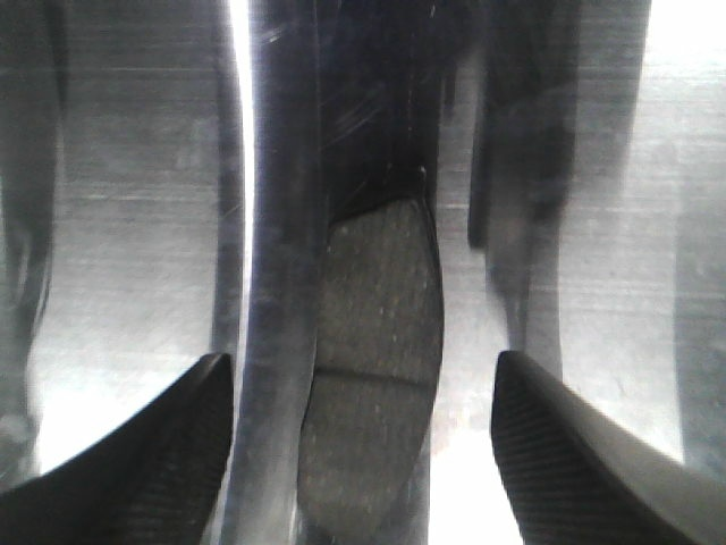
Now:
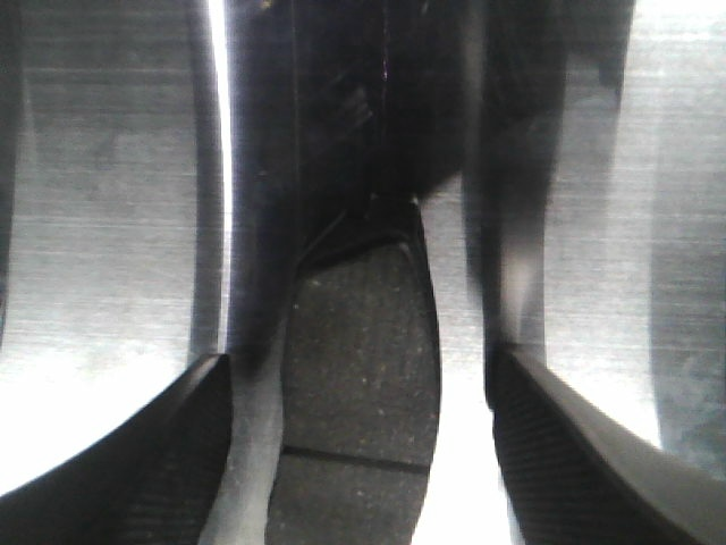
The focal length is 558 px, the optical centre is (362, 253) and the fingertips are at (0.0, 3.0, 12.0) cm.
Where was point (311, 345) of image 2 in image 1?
[340, 282]
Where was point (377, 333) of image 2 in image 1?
[391, 271]
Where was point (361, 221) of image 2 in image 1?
[379, 187]
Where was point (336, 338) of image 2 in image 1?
[359, 276]
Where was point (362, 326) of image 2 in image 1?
[380, 265]
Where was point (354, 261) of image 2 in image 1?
[374, 212]
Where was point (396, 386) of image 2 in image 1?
[407, 316]
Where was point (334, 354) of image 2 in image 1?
[357, 289]
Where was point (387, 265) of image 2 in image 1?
[400, 215]
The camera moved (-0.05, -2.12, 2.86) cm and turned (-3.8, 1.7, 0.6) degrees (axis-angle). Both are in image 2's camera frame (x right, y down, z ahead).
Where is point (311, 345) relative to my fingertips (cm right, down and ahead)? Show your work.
In image 1: (340, 282)
Lens distortion: small
Corrected for the turn = (340, 282) rotated by (3.8, -1.7, -0.6) degrees = (324, 245)
Shift in y = 245 - 345 = -100 px
Pixels from centre = 245 - 253 = -8 px
Depth = (focal length × move down - pixels from centre × move ahead) / shift = (558 × (-2.12) - (-8) × 2.86) / (-100) = (-1182.96 - (-22.88)) / (-100) = -1160.08 / (-100) = 11.6 cm
Right of the camera = (x - centre x) × depth / focal length = (311 - 362) × 11.6 / 558 = -1.1 cm
Down from the camera = (y - centre y) × depth / focal length = (345 - 253) × 11.6 / 558 = 1.9 cm
From the fingertips = (right, down, depth) - fingertips = (-1.1, 1.9, 11.6) - (0.0, 3.0, 12.0) = (-1.1, -1.1, -0.4) cm
Would closing now pinch that exact spot? maybe
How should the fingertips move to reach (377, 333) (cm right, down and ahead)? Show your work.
In image 1: (391, 271)
Lens distortion: small
Corrected for the turn = (391, 271) rotated by (3.8, -1.7, -0.6) degrees = (374, 234)
Shift in y = 234 - 333 = -99 px
Pixels from centre = 234 - 253 = -19 px
Depth = (focal length × move down - pixels from centre × move ahead) / shift = (558 × (-2.12) - (-19) × 2.86) / (-99) = (-1182.96 - (-54.34)) / (-99) = -1128.62 / (-99) = 11.4 cm
Right of the camera = (x - centre x) × depth / focal length = (377 - 362) × 11.4 / 558 = 0.3 cm
Down from the camera = (y - centre y) × depth / focal length = (333 - 253) × 11.4 / 558 = 1.6 cm
From the fingertips = (right, down, depth) - fingertips = (0.3, 1.6, 11.4) - (0.0, 3.0, 12.0) = (0.3, -1.4, -0.6) cm
Would closing now pinch that exact spot? maybe
